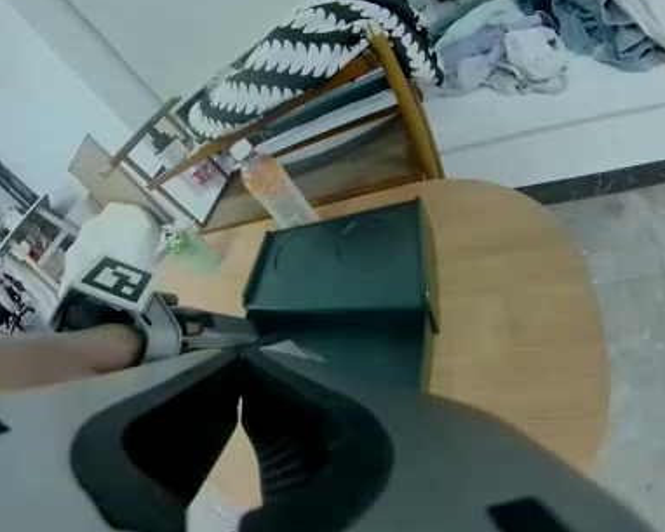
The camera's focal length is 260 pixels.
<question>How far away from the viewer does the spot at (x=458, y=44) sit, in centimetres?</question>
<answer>60.2 cm</answer>
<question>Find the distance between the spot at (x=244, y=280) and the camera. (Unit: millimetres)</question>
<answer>508 mm</answer>
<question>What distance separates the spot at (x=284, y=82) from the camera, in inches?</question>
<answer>12.1 in</answer>
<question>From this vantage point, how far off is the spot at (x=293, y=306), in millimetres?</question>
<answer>333 mm</answer>
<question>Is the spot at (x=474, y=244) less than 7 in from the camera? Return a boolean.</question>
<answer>false</answer>
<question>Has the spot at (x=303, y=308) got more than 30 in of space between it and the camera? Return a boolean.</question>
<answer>false</answer>
